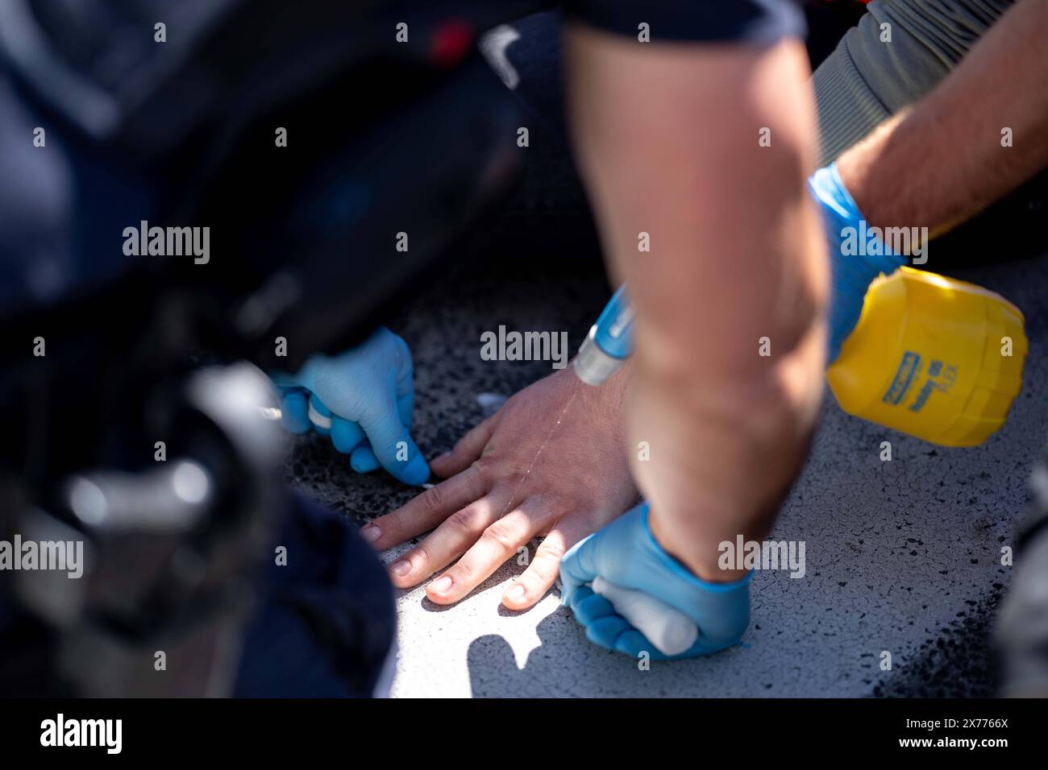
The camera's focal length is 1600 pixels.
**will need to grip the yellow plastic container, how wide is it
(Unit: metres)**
0.118 metres.

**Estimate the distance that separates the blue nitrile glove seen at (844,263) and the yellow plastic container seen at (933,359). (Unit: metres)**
0.095 metres.

